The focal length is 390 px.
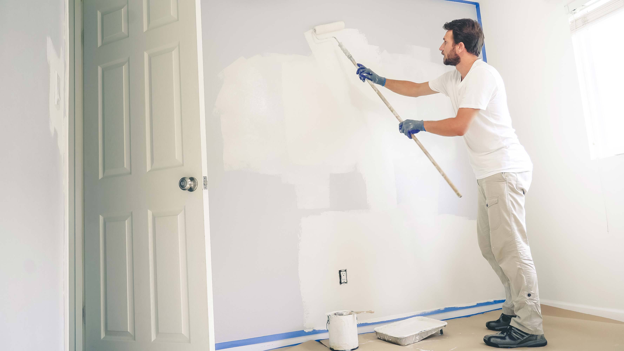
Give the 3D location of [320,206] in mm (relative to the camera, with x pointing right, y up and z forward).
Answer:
(54, -190, 2363)

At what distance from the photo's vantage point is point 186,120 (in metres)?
1.73

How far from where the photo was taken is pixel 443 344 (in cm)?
203

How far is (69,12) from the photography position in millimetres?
1969

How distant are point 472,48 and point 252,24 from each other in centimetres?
128

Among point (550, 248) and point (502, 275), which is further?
point (550, 248)

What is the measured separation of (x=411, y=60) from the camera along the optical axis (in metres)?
2.74

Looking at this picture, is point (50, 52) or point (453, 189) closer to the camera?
point (50, 52)

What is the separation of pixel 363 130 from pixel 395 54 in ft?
2.02

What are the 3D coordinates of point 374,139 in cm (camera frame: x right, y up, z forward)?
(41, 24, 256)

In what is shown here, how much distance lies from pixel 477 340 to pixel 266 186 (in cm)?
141

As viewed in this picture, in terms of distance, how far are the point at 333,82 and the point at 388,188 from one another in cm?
78

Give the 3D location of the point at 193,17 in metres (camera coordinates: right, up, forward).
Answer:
(-0.53, 0.71, 1.75)

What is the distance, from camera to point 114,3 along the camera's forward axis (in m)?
1.96

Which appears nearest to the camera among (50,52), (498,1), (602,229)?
(50,52)

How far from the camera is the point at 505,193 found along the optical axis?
74.3 inches

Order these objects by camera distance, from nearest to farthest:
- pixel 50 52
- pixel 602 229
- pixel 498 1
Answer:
pixel 50 52 → pixel 602 229 → pixel 498 1

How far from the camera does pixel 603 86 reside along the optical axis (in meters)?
2.29

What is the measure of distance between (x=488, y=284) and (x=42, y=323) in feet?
8.40

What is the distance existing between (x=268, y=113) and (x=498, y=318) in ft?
5.96

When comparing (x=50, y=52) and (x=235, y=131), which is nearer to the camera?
(x=50, y=52)

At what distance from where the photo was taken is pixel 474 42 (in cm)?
207

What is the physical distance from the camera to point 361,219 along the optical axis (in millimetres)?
2445
